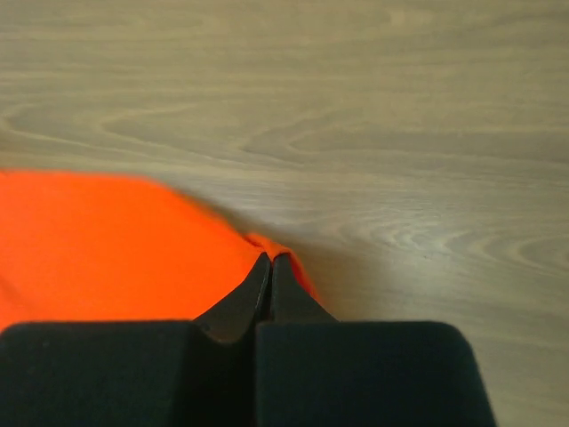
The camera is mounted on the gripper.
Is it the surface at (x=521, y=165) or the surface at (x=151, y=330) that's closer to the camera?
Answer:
The surface at (x=151, y=330).
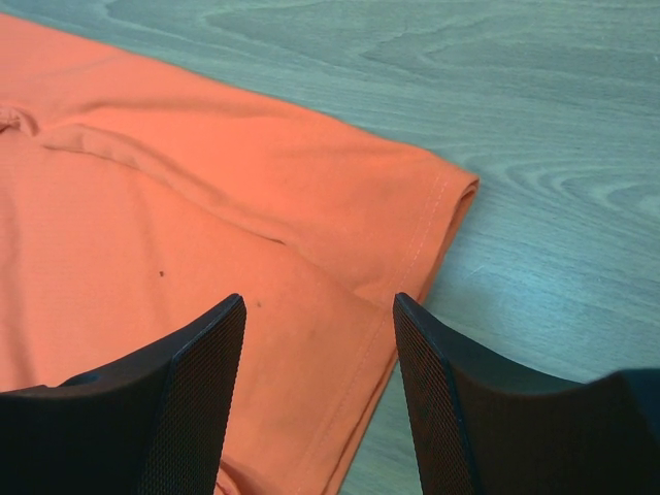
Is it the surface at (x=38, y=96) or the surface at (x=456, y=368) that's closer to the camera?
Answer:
The surface at (x=456, y=368).
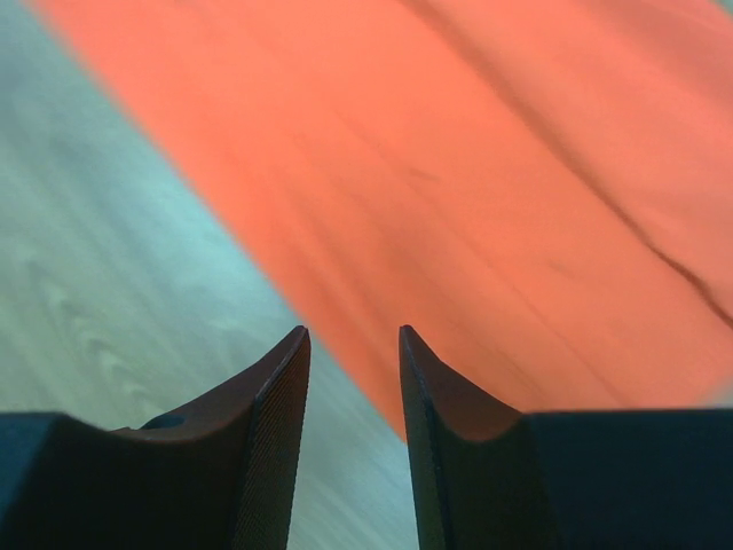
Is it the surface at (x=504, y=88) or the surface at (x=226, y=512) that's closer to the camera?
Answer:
The surface at (x=226, y=512).
